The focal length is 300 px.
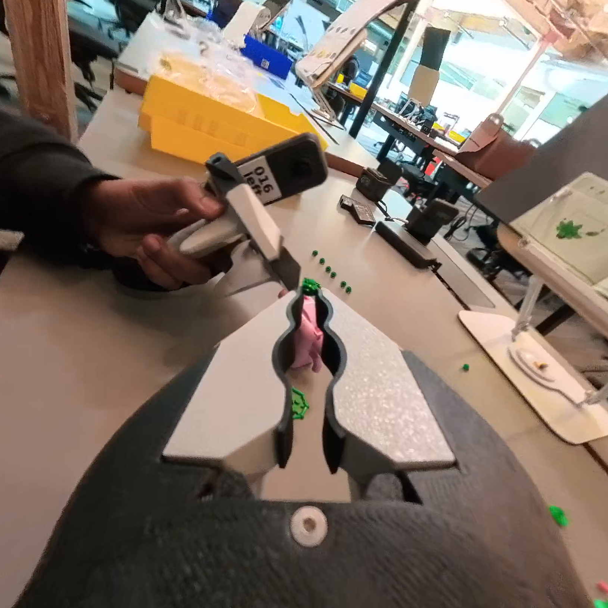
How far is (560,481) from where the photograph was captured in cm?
29.3

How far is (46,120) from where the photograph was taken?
5.138ft

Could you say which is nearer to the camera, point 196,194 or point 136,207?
point 196,194

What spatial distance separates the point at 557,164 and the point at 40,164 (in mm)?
598

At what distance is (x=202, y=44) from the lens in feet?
1.860

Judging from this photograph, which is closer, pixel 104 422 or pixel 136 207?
pixel 104 422

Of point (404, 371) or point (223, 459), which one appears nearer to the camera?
point (223, 459)

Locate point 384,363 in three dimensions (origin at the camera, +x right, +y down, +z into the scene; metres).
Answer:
(0.024, 0.018, 0.087)

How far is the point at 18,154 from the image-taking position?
254mm

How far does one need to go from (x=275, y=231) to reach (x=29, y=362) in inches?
7.12

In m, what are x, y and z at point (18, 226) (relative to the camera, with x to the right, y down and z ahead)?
(-0.238, -0.064, 0.262)

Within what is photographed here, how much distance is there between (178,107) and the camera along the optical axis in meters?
0.458

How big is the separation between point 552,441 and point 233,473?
1.413 ft

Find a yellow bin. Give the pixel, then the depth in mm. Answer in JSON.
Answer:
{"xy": [203, 121], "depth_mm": 478}

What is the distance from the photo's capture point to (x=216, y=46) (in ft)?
1.924

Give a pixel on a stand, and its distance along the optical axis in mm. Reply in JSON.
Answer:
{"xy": [559, 276], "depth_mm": 347}

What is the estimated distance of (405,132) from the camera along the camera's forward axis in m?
2.702

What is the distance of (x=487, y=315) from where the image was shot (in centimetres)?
52.0

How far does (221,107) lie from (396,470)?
0.538 meters
